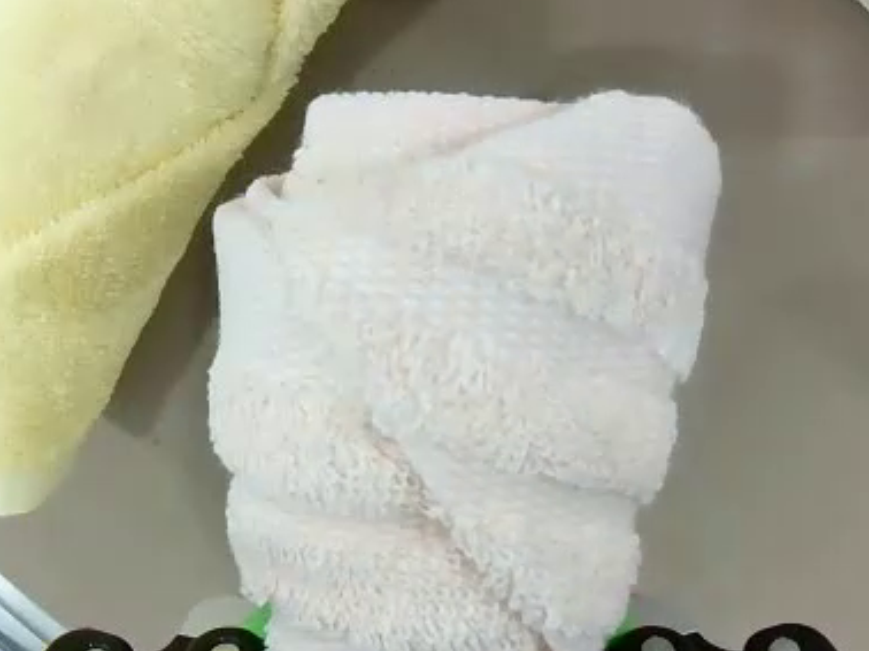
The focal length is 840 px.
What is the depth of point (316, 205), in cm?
10.3
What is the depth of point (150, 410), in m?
0.237
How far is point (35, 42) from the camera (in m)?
0.150
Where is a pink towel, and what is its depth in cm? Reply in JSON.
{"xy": [458, 399], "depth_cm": 9.7}
